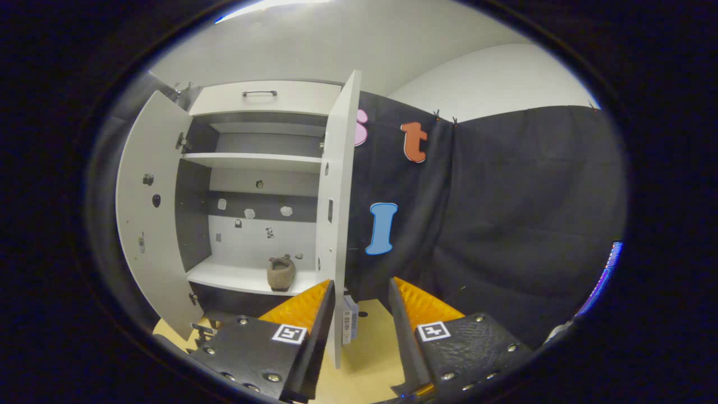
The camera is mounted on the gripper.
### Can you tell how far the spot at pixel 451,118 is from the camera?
Roughly 113.1 cm from the viewpoint.

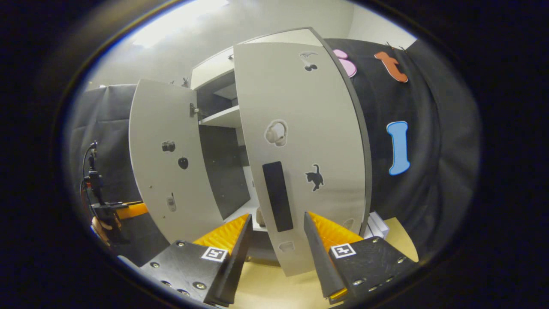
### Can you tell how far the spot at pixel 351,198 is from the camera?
Roughly 30.3 cm from the viewpoint.

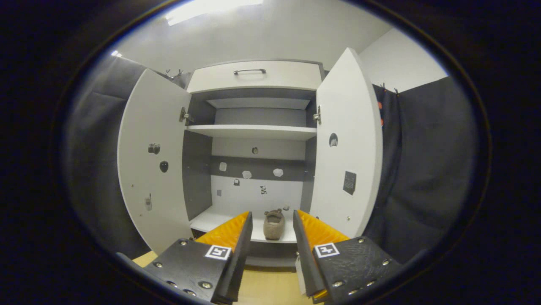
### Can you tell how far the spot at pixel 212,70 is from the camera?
Roughly 41.6 cm from the viewpoint.

